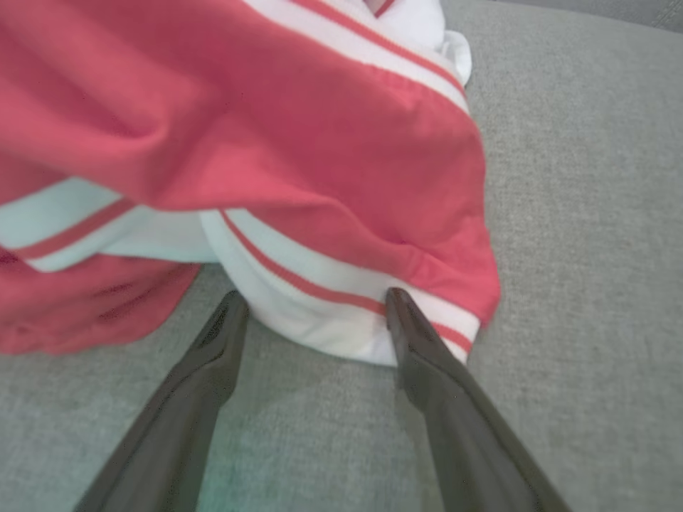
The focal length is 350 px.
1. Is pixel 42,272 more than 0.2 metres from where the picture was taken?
No.
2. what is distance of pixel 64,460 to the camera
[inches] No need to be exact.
About 4 inches from the camera.
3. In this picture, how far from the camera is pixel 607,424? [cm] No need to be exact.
Approximately 10 centimetres.
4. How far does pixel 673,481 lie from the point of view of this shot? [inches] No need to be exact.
That's 4 inches.
